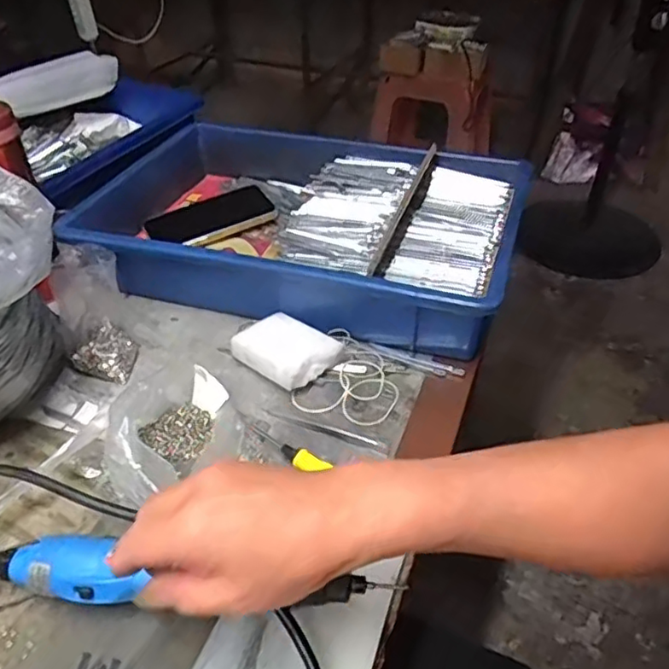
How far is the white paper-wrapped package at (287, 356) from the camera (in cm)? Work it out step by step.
Edges: (242, 330), (323, 372)
True size ≈ 8.1 cm
Size in pixels = √((323 - 242)² + (372 - 330)²) = 91 px
Focal length ≈ 610 px
Depth = focal length · true size / size in pixels = 610 · 8.1 / 91 = 54.3 cm
